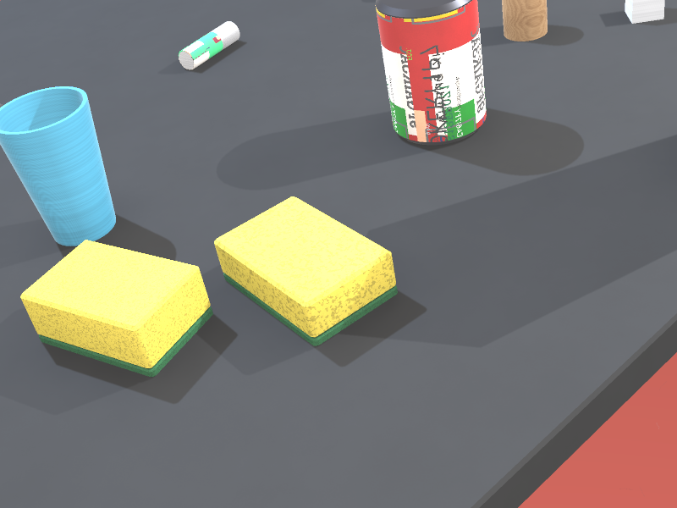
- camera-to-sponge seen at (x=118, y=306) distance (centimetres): 55
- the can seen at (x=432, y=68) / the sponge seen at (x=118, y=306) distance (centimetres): 29
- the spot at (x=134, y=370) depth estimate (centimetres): 56
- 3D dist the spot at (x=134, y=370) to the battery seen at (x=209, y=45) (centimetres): 45
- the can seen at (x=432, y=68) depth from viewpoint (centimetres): 67
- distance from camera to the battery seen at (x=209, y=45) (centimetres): 91
